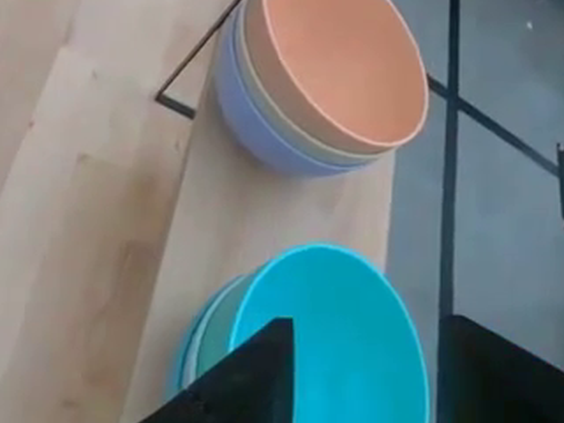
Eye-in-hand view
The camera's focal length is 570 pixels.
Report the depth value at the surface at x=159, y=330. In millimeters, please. 369 mm, roughly.
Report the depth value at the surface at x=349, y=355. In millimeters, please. 380 mm, roughly.
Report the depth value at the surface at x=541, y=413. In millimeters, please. 65 mm, roughly.
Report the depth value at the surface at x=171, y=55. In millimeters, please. 631 mm, roughly.
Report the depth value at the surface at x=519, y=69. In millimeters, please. 2846 mm, roughly.
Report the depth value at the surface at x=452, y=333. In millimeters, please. 95 mm, roughly.
